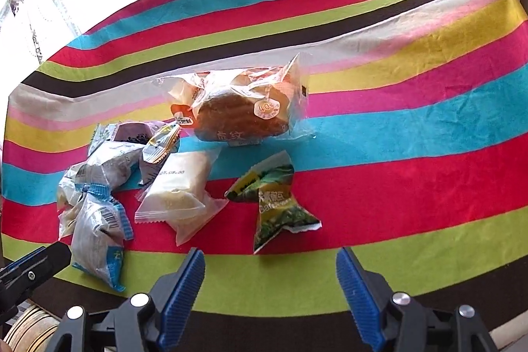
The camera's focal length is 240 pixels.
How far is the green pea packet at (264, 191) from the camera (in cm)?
16.2
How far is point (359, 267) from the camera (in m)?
0.094
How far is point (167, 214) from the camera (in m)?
0.153
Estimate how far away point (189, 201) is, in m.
0.153
